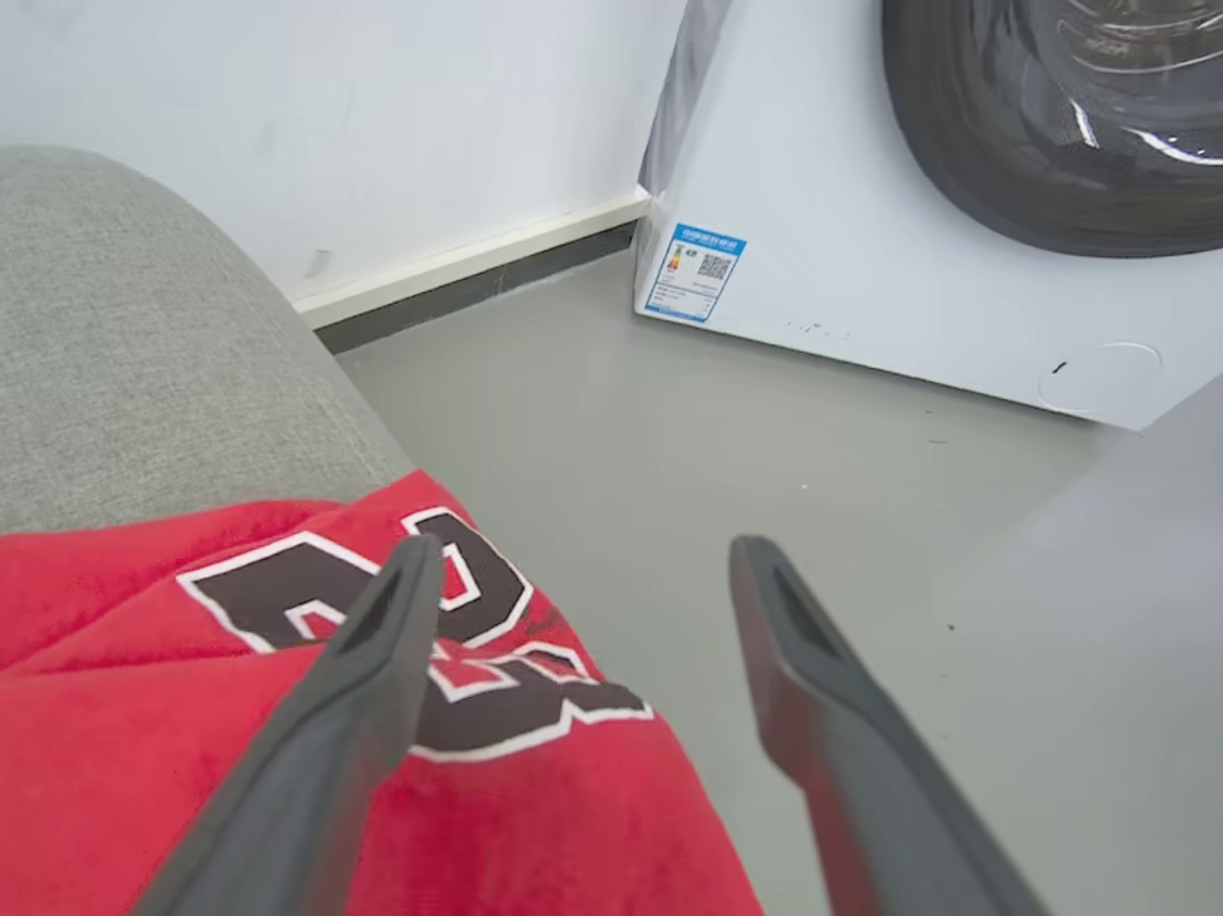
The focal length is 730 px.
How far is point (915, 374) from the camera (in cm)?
86.2
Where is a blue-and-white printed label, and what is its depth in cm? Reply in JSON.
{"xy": [703, 252], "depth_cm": 73.7}
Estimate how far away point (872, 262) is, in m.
0.734
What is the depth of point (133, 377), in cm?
22.4
